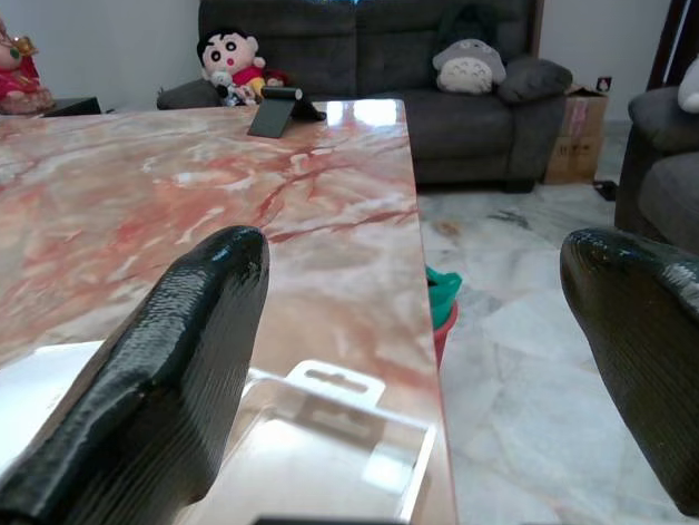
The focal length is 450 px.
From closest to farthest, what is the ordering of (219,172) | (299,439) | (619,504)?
(299,439)
(219,172)
(619,504)

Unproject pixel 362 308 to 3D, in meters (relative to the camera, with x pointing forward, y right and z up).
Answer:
(0.309, 0.009, -0.031)

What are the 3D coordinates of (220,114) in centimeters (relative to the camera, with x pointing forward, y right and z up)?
(85.2, -24.3, 28.0)

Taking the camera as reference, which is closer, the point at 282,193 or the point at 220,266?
the point at 220,266

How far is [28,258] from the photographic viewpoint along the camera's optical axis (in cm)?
40.2

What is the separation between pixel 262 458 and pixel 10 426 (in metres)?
0.112

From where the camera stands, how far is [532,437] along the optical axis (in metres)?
1.026

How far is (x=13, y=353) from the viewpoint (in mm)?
290

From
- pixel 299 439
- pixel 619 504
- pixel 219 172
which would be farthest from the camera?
pixel 619 504

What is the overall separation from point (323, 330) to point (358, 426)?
8.0 centimetres

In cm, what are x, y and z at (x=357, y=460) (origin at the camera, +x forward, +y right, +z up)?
(20.9, 0.4, -9.1)

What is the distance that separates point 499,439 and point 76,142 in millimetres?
1037

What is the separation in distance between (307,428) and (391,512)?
0.058 m

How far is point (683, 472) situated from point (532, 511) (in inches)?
38.81

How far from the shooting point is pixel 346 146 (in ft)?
2.039

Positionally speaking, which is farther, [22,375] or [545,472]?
[545,472]

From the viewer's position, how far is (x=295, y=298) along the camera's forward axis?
32.4cm

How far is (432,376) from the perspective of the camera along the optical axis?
0.830ft

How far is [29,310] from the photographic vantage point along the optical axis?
33.1 cm

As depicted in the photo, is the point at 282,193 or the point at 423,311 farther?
the point at 282,193

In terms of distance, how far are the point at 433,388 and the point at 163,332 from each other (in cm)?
20.7

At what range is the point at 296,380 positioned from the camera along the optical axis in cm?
24.8

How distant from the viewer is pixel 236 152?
634 millimetres
